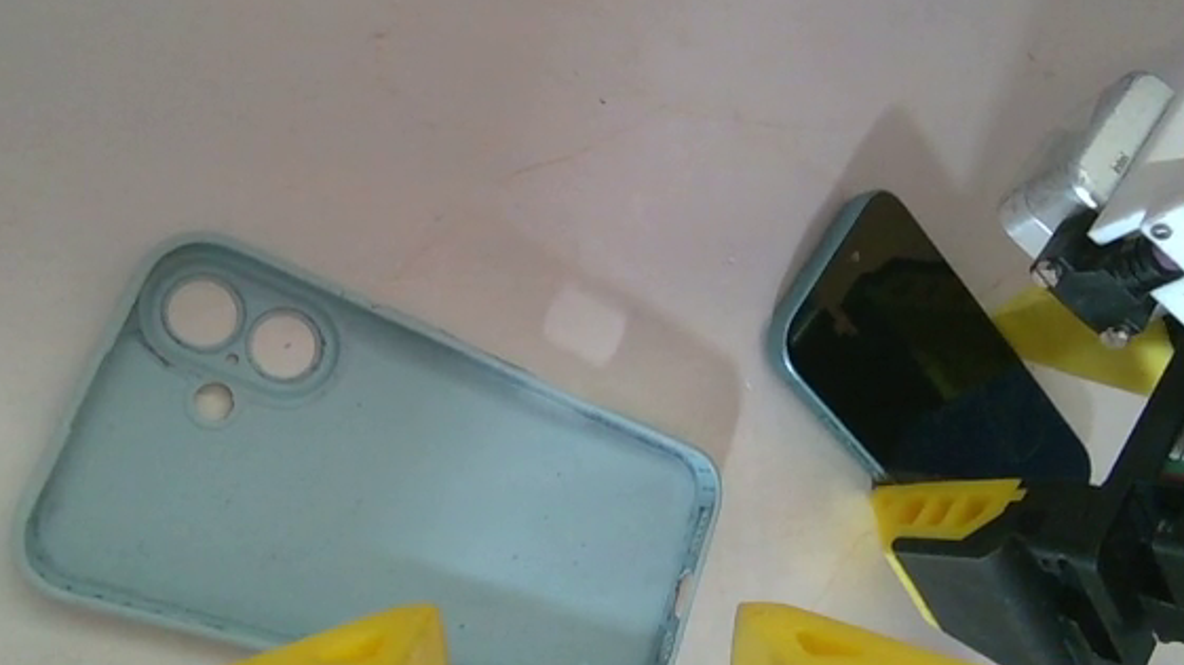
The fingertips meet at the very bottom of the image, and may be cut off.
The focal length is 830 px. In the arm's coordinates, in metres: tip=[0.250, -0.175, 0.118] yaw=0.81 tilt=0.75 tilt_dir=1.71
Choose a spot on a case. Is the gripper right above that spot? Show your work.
Case: at (374, 486)
Going straight down, the gripper lands at: (357, 545)
Gap right in the picture: about 0.005 m
Gap up in the picture: about 0.013 m
Picture right, in the arm's axes = (cos(yaw), sin(yaw)) = (cos(0.81), sin(0.81)) = (0.689, 0.724)
Picture up, in the arm's axes = (-sin(yaw), cos(yaw)) = (-0.724, 0.689)
Move = gap right * picture right + gap up * picture up = 0.005 * (0.689, 0.724) + 0.013 * (-0.724, 0.689) = (-0.006, 0.013) m
Goal = tip + move = (0.250, -0.175) + (-0.006, 0.013) = (0.244, -0.162) m
Length of the move = sqrt((-0.006)^2 + 0.013^2) = 0.014 m
Lined up (within 0.02 m)? 0.014 < 0.02, so yes
